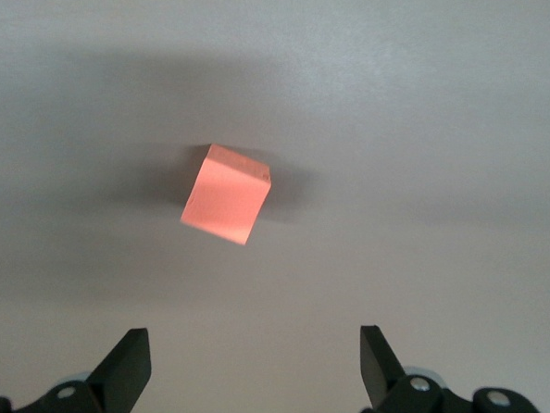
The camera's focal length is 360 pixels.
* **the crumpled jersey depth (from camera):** No crumpled jersey in this image.
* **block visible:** Yes.
